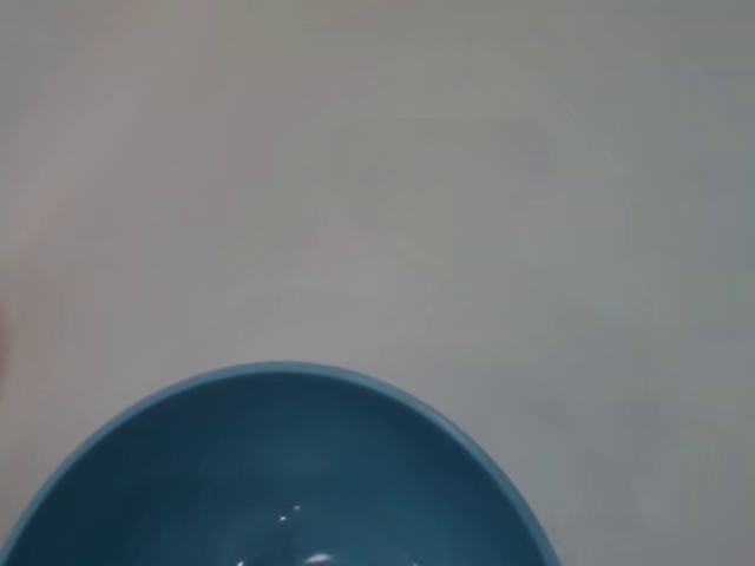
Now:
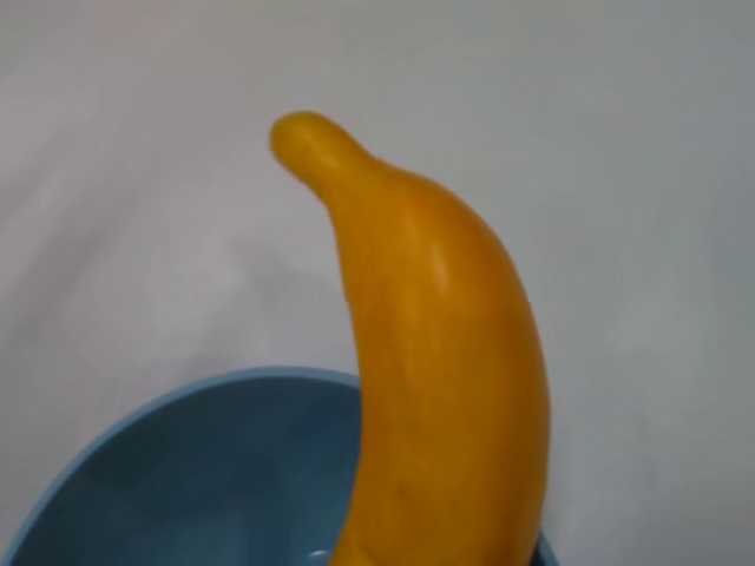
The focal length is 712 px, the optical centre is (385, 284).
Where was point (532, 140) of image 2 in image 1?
[381, 187]
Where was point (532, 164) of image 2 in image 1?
[381, 206]
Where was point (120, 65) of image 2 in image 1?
[26, 153]
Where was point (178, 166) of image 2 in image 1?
[72, 234]
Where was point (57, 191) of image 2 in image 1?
out of view
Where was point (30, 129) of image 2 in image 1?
out of view
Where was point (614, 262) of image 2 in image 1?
[449, 282]
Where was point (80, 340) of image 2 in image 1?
out of view
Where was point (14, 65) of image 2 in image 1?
out of view
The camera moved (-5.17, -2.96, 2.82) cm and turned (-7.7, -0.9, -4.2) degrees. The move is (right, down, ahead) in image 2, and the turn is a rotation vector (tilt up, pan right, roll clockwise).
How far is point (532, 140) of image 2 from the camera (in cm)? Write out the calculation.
Match in image 1: (381, 187)
Lens distortion: small
With the camera's turn undone = (381, 187) rotated by (7.7, 0.9, 4.2) degrees = (403, 88)
Shift in x = 403 - 532 = -129 px
Pixels from centre = 403 - 385 = 18 px
Depth = (focal length · move right - pixels from centre · move ahead) / shift = (712 · (-5.17) - 18 · 2.82) / (-129) = (-3681.04 - 50.76) / (-129) = -3731.8 / (-129) = 28.9 cm
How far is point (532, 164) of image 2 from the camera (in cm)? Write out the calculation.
Match in image 1: (381, 206)
Lens distortion: small
With the camera's turn undone = (381, 206) rotated by (7.7, 0.9, 4.2) degrees = (402, 108)
Shift in x = 402 - 532 = -130 px
Pixels from centre = 402 - 385 = 17 px
Depth = (focal length · move right - pixels from centre · move ahead) / shift = (712 · (-5.17) - 17 · 2.82) / (-130) = (-3681.04 - 47.94) / (-130) = -3728.98 / (-130) = 28.7 cm
